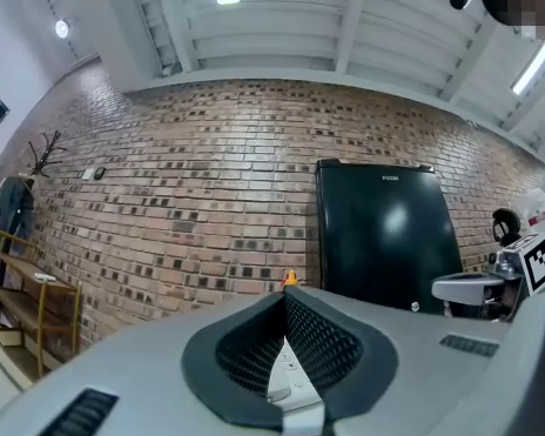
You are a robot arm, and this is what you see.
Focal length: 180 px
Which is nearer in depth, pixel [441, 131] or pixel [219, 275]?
pixel [219, 275]

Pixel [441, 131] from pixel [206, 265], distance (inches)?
83.0 inches

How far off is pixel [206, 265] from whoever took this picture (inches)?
30.3 inches

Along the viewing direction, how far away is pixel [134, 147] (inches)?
40.5 inches

